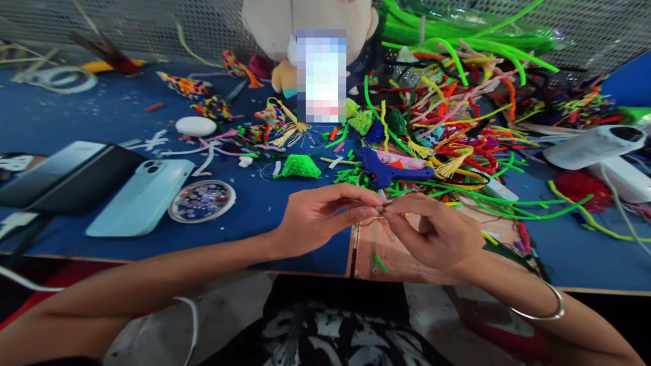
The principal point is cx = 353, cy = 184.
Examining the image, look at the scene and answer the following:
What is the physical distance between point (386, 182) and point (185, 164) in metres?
0.329

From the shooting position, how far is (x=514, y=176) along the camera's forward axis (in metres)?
0.322

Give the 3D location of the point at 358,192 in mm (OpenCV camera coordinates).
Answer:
(4, 9, 134)

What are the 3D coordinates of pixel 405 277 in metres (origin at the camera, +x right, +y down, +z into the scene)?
(0.068, 0.163, 0.214)

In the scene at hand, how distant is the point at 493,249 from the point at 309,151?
366 millimetres

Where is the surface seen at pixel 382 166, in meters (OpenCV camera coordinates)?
(0.047, -0.039, 0.265)

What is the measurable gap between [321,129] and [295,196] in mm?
272

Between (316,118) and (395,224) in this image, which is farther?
(316,118)

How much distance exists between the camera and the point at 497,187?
28.4 centimetres

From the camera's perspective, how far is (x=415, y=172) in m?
0.262

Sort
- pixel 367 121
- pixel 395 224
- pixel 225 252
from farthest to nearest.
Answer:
1. pixel 367 121
2. pixel 225 252
3. pixel 395 224

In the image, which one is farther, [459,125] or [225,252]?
[459,125]

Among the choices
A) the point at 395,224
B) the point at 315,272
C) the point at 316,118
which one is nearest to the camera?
the point at 395,224

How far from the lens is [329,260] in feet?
0.702

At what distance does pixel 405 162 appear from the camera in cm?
30.9

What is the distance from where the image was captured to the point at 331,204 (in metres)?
0.175

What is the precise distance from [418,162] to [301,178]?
21.8 centimetres

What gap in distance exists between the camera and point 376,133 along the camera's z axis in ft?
1.031

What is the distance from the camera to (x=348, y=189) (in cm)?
13.3

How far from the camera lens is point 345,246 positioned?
0.734ft

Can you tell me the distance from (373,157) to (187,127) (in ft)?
1.159

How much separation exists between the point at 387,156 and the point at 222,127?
336 millimetres
